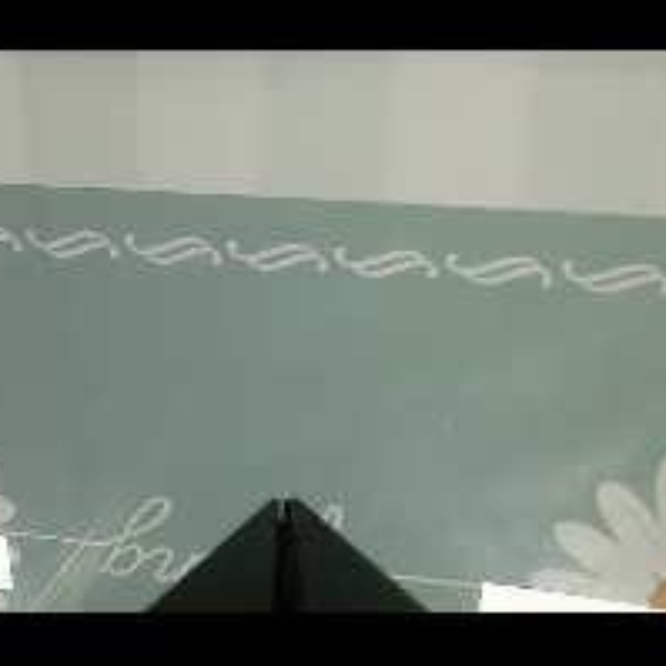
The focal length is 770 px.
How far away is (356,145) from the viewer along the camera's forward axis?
24.2 cm

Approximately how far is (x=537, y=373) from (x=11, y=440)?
7.59 inches

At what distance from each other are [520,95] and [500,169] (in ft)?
0.070

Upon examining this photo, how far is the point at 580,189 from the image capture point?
0.787ft

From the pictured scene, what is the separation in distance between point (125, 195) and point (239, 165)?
0.040m

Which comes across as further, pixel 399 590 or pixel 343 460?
pixel 343 460

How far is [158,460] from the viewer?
0.278 metres

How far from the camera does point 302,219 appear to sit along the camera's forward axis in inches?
9.83

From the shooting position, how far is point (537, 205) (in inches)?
9.53

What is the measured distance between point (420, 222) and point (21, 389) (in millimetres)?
156

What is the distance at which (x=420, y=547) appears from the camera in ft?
0.906

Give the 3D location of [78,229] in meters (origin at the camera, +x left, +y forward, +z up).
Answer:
(0.087, 0.258, 0.035)

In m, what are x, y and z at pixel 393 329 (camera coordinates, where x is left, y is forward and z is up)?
(-0.020, 0.256, 0.001)

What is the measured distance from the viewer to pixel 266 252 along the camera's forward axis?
0.254m

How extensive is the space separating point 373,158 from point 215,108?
0.170ft

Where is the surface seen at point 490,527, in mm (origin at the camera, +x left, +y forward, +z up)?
(-55, 271, -68)

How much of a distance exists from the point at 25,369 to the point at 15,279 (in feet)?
0.111

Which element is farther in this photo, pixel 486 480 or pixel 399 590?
pixel 486 480

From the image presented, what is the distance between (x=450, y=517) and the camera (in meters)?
0.272

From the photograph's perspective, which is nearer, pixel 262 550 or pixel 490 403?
pixel 262 550

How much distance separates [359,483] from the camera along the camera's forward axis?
0.892 feet
